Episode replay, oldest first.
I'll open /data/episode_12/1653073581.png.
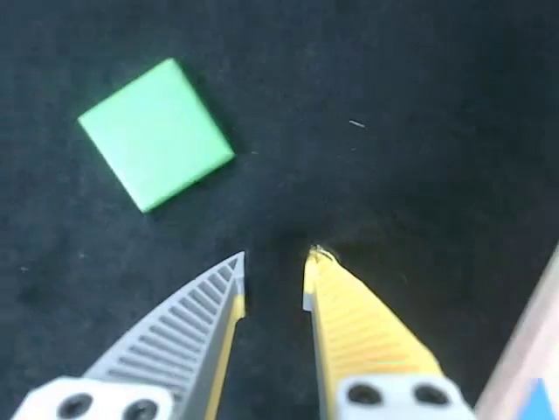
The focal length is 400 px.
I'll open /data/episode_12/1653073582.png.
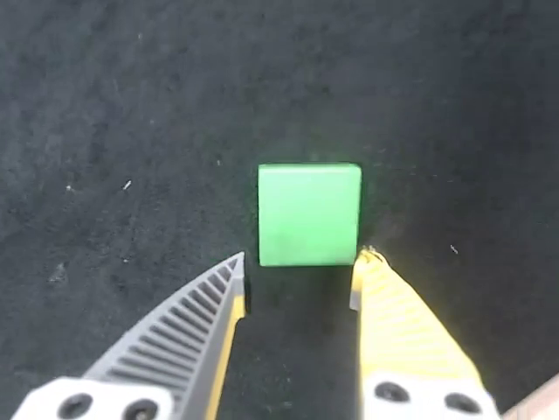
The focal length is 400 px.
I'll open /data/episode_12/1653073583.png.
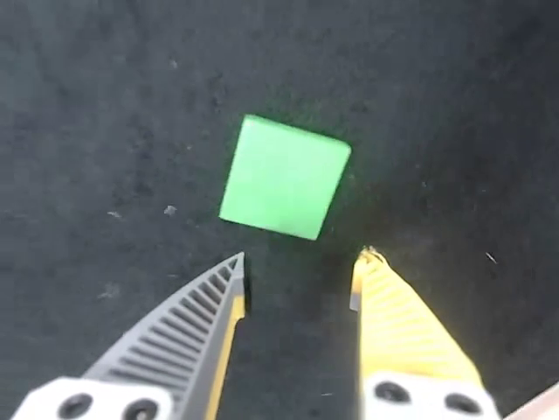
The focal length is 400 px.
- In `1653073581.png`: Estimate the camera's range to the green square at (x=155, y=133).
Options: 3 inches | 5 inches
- 5 inches
